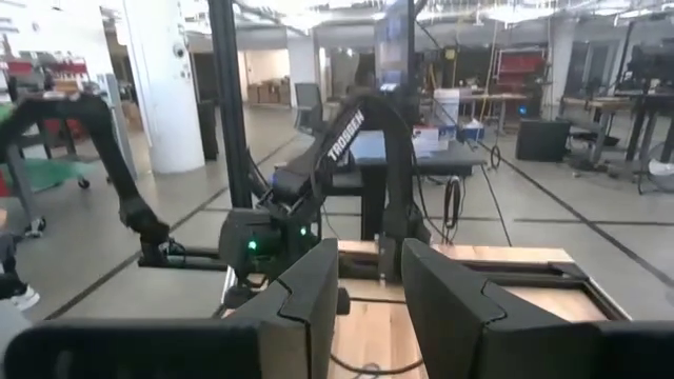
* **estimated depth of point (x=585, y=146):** 4.8 metres
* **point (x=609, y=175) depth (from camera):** 4.2 metres
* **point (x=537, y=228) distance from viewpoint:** 2.9 metres
